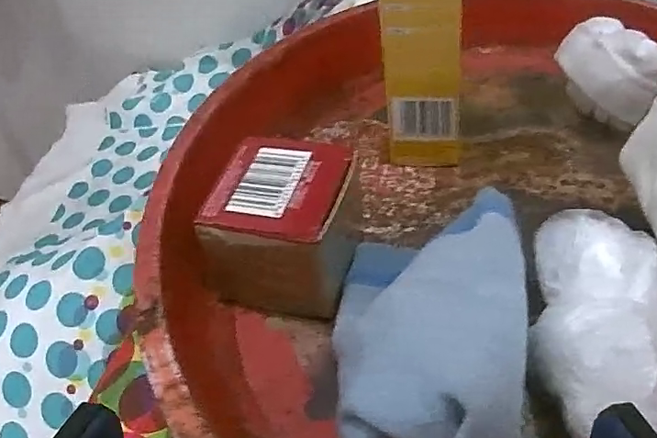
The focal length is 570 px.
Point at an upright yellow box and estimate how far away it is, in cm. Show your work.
Location: (421, 52)
Edge pixels: (381, 54), (461, 54)
Size in the image = 461 − 381 = 80 px
Real size ≈ 3.1 cm
Depth = focal length × real size / size in the image = 570 × 3.1 / 80 = 22.1 cm
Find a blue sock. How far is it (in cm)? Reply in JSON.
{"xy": [437, 347], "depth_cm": 13.5}
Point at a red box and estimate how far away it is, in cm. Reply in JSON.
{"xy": [276, 209], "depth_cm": 17.6}
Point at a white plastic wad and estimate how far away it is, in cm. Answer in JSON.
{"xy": [601, 320], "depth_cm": 14.2}
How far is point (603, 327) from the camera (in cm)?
14.0
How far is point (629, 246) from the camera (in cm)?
15.9
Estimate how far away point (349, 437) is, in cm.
13.5
